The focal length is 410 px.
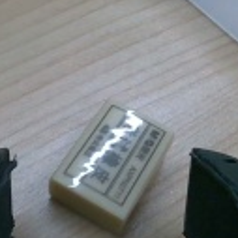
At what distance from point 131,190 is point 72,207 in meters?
0.018

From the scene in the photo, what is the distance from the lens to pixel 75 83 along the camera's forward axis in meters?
0.141

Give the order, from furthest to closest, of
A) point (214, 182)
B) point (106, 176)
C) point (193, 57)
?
point (193, 57)
point (106, 176)
point (214, 182)

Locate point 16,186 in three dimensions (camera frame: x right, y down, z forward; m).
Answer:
(-0.030, 0.020, 0.115)

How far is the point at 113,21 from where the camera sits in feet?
0.528

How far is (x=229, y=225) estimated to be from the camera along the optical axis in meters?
0.078

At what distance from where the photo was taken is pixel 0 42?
0.147m

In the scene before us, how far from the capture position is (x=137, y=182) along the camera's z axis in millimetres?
109

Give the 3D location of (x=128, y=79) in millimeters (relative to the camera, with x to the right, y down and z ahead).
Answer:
(3, -13, 145)

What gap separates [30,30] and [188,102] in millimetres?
63

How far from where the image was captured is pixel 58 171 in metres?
0.106

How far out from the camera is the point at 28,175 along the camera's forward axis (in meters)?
0.118

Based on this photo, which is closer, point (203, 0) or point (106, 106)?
point (106, 106)

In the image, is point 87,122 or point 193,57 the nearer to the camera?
point 87,122

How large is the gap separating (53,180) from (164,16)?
0.090 m

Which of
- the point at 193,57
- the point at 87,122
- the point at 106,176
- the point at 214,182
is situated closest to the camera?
the point at 214,182

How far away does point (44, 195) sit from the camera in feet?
0.378

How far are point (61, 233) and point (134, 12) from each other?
0.094 meters

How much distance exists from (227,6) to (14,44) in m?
0.079

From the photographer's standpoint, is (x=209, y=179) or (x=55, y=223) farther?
(x=55, y=223)

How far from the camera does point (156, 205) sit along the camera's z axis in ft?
0.392

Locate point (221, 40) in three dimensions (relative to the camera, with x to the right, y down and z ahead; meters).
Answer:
(0.038, -0.029, 0.163)

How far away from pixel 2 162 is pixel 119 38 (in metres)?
0.083
